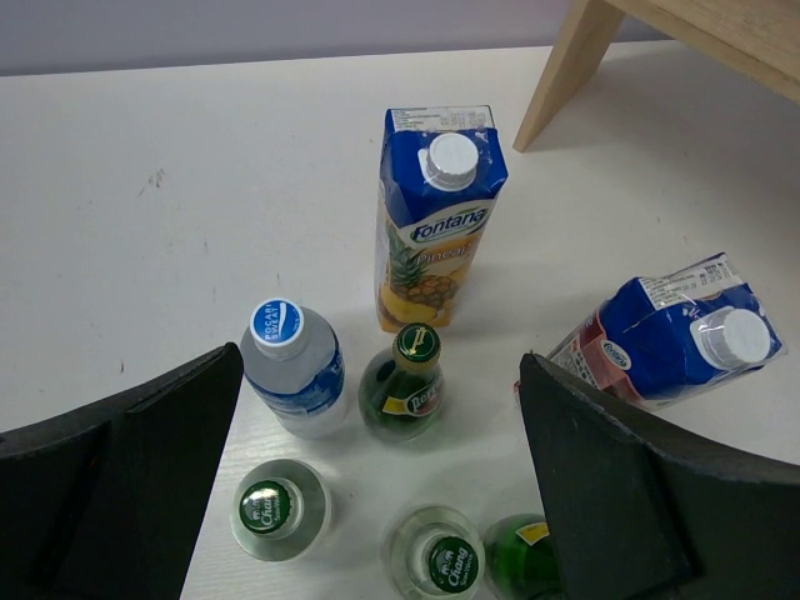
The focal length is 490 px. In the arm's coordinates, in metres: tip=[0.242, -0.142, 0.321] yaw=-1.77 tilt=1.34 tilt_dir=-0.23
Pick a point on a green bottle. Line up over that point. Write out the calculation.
Green bottle: pixel (401, 380)
Spot straight below the gripper: (353, 477)
Gap right in the image ≈ 0.025 m
Gap up in the image ≈ 0.046 m
Image right, in the arm's axes = (cos(yaw), sin(yaw)) = (cos(-1.77), sin(-1.77)) = (-0.198, -0.980)
Image up, in the arm's axes = (-sin(yaw), cos(yaw)) = (0.980, -0.198)
Move = gap right × image right + gap up × image up = 0.025 × (-0.198, -0.980) + 0.046 × (0.980, -0.198) = (0.040, -0.034) m
Goal = tip + move = (0.242, -0.142) + (0.040, -0.034) = (0.282, -0.176) m
Length of the move = √(0.040² + (-0.034)²) = 0.052 m
Lined up before the move (within 0.02 m)? 0.052 ≥ 0.02, so no
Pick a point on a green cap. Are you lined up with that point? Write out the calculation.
Green cap: pixel (265, 505)
Spot straight below the gripper: (353, 477)
Gap right in the image ≈ -0.049 m
Gap up in the image ≈ -0.033 m
Image right, in the arm's axes = (cos(yaw), sin(yaw)) = (cos(-1.77), sin(-1.77)) = (-0.198, -0.980)
Image up, in the arm's axes = (-sin(yaw), cos(yaw)) = (0.980, -0.198)
Move = gap right × image right + gap up × image up = -0.049 × (-0.198, -0.980) + (-0.033) × (0.980, -0.198) = (-0.023, 0.055) m
Goal = tip + move = (0.242, -0.142) + (-0.023, 0.055) = (0.219, -0.087) m
Length of the move = √((-0.023)² + 0.055²) = 0.060 m
Lined up (within 0.02 m)? 0.060 ≥ 0.02, so no
